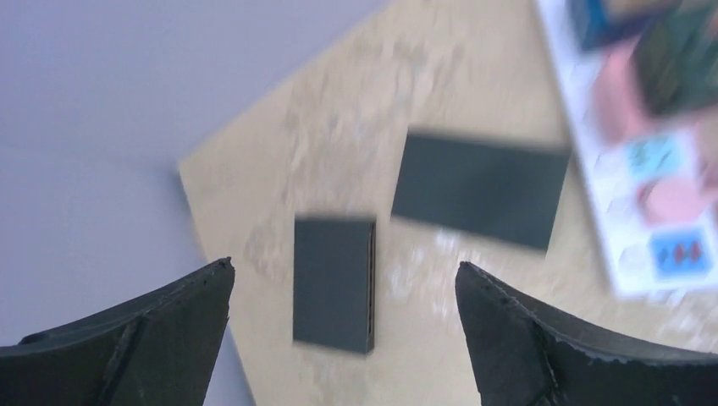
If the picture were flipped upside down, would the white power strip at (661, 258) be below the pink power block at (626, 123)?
no
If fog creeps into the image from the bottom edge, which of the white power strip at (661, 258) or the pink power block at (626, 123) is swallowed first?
the white power strip
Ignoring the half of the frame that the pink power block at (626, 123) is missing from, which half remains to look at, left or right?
right
